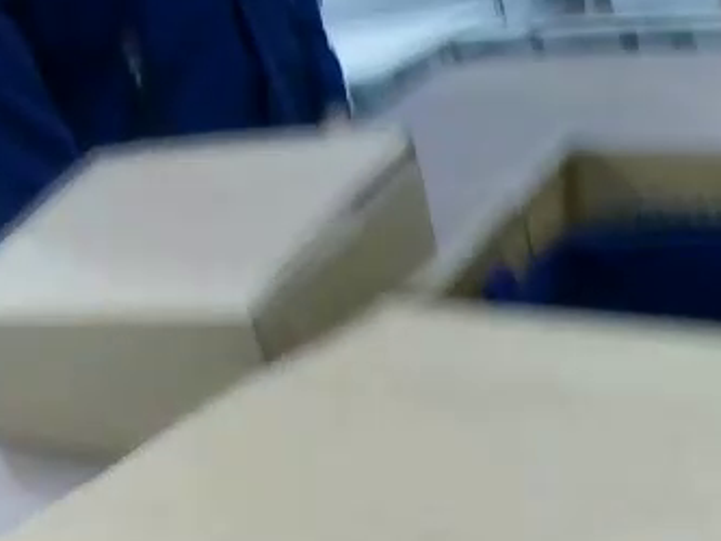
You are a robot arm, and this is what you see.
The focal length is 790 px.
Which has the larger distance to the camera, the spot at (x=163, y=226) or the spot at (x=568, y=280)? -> the spot at (x=163, y=226)
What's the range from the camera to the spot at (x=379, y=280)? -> 39.6cm
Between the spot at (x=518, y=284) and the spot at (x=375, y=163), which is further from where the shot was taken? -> the spot at (x=375, y=163)
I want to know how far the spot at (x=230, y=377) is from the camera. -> 31.7cm
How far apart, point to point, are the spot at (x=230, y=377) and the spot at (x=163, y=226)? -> 11.2cm
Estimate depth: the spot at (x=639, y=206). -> 40.6cm
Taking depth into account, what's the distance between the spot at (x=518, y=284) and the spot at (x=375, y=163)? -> 13.4cm
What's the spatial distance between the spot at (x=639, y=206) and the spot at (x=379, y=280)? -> 14.7cm
